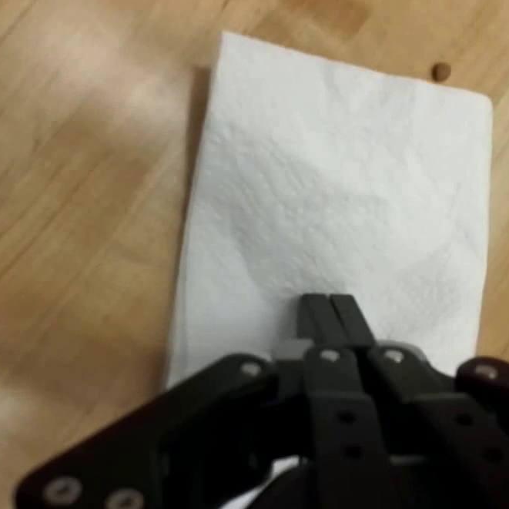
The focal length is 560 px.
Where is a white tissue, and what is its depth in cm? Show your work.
Position in the image: (340, 187)
Edges: (189, 207), (486, 247)
Size in the image = √((486 - 189)² + (247 - 207)²) = 300 px
Real size ≈ 9.5 cm
Depth = focal length × real size / size in the image = 560 × 9.5 / 300 = 17.7 cm
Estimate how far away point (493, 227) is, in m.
0.188
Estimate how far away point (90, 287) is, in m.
0.157
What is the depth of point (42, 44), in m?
0.150
